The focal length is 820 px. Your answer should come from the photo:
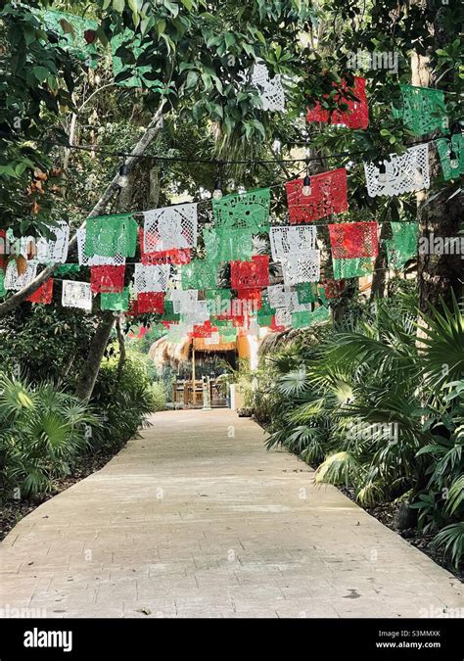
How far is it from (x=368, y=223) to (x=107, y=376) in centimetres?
761

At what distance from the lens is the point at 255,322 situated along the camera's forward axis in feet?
71.4

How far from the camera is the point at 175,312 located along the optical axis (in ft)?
51.8

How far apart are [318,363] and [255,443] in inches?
301

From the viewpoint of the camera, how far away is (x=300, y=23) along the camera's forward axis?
8.48m

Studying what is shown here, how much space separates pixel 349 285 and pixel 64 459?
18.5 ft

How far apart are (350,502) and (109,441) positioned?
7953mm

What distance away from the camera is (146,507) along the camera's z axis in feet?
29.2

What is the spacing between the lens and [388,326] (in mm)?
7914

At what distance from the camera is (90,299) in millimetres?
12750

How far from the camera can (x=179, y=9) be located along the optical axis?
4.31 meters

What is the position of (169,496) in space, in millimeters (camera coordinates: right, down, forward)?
(-737, 1973, 9711)

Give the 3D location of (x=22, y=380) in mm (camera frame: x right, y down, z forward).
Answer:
(-3484, 828, 13594)

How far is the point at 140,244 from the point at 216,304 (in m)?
4.36

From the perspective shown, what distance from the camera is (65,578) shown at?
573 cm

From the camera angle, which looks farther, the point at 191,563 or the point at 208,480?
the point at 208,480

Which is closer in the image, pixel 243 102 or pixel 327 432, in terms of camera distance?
pixel 243 102

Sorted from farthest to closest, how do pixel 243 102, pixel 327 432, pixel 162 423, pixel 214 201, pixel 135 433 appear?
1. pixel 162 423
2. pixel 135 433
3. pixel 327 432
4. pixel 214 201
5. pixel 243 102

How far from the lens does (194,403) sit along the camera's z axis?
107 ft

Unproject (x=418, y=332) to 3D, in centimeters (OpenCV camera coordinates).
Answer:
(168, 2, 737)

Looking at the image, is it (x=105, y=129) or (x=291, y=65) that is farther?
(x=105, y=129)

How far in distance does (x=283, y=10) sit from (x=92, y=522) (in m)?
5.03

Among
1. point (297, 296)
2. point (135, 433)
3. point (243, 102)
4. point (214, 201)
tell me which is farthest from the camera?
point (135, 433)
